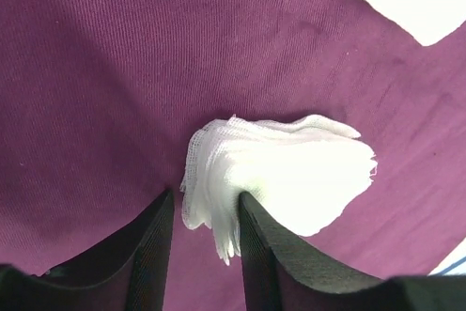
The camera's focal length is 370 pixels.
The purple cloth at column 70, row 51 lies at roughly 9.7 cm from the camera.
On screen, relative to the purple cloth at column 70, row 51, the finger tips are lower.
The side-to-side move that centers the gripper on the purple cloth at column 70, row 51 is 3.5 cm left.
